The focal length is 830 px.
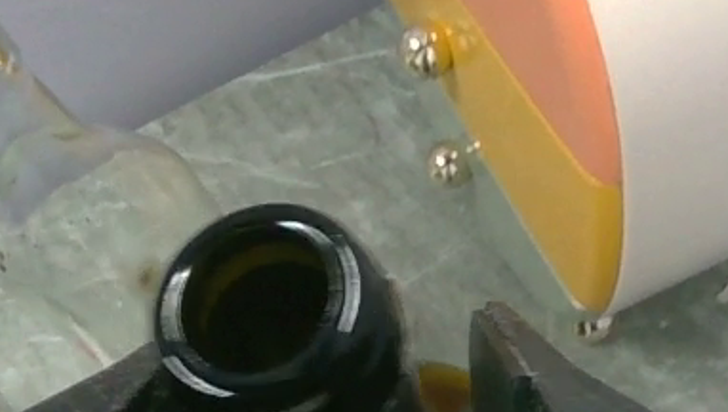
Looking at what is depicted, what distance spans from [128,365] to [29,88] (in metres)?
0.121

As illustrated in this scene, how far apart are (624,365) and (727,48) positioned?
0.201m

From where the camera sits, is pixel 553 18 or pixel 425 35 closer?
pixel 553 18

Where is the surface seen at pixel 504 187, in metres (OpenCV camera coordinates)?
(0.055, -0.007, 0.326)

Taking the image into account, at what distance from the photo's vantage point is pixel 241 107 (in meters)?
0.515

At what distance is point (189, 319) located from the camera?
0.101 m

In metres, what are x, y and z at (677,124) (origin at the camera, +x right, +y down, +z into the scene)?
(0.085, -0.022, 0.220)

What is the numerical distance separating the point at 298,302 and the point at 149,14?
1.398ft

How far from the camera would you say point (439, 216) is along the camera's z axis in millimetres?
441

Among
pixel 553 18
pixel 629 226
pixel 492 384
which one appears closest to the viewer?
pixel 492 384

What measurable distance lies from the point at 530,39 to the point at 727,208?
8.6 centimetres

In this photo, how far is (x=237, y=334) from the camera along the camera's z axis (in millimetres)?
107

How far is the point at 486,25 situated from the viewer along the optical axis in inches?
10.28

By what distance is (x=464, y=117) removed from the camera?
0.338m

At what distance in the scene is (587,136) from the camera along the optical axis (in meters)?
0.222

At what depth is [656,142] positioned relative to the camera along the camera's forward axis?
0.726ft

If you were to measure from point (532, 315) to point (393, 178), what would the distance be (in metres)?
0.113

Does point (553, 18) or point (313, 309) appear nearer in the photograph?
point (313, 309)

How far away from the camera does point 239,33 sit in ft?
1.741

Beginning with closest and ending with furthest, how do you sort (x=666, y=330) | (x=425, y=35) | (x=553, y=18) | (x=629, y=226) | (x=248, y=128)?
(x=553, y=18), (x=629, y=226), (x=425, y=35), (x=666, y=330), (x=248, y=128)

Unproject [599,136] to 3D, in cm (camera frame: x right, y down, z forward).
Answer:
(6.3, -1.9, 21.9)

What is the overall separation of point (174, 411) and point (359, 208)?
13.86 inches

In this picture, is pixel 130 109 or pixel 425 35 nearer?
pixel 425 35
